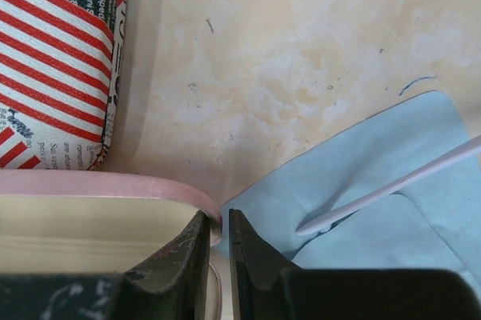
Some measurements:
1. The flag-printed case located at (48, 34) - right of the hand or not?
Nope
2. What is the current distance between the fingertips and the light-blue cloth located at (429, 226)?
Roughly 10.4 cm
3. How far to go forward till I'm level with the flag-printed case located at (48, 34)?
Roughly 4.7 cm
